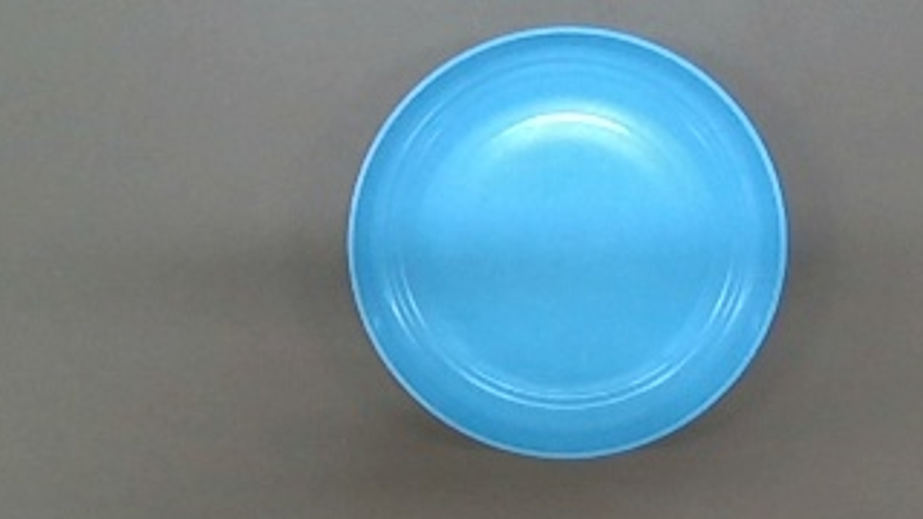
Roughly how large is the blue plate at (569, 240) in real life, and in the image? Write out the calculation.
Real span: about 19.8 cm
Edges: (415, 89), (723, 397)
Span in the image = sqrt((723 - 415)^2 + (397 - 89)^2) = 436 px
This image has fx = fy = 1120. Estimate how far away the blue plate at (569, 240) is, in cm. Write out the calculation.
Depth = focal length * real span / span in the image = 1120 * 19.8 / 436 = 50.9 cm
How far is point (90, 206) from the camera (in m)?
0.525
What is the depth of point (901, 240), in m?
0.528
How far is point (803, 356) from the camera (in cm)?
54.0
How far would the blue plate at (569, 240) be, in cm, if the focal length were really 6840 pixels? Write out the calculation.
Depth = focal length * real span / span in the image = 6840 * 19.8 / 436 = 310.6 cm
